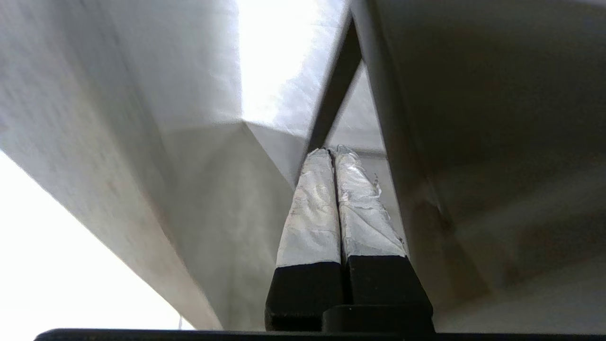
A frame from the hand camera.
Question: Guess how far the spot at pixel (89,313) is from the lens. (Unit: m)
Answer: 0.585 m

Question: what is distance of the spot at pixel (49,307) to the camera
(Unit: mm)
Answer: 578 mm

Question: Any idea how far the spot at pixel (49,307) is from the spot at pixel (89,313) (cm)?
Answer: 7.3 cm

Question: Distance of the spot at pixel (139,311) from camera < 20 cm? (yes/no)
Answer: no

